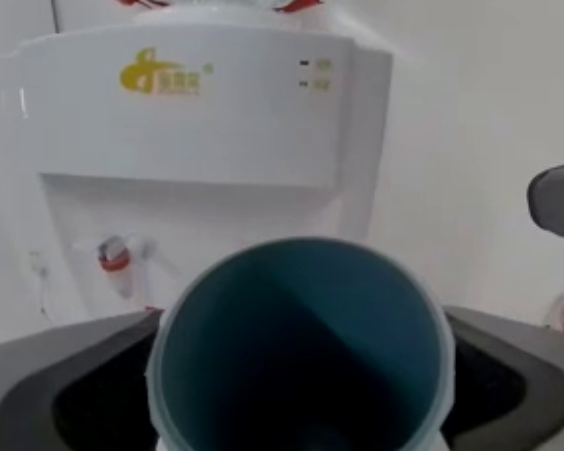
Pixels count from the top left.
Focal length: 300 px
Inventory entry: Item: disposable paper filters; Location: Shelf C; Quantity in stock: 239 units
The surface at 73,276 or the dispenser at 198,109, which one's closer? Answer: Going with the dispenser at 198,109.
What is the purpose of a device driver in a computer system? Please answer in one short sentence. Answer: A device driver allows the operating system to communicate with a hardware device.
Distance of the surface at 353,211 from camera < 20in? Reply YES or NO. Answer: YES
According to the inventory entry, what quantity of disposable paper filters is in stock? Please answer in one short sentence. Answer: There are 239 units of disposable paper filters in stock.
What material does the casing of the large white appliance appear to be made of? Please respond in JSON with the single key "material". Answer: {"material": "plastic"}
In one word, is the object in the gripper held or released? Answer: Held
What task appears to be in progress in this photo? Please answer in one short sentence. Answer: A gripper appears to be bringing a cup to a water dispenser.
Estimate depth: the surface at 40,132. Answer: Maybe 7.3in.
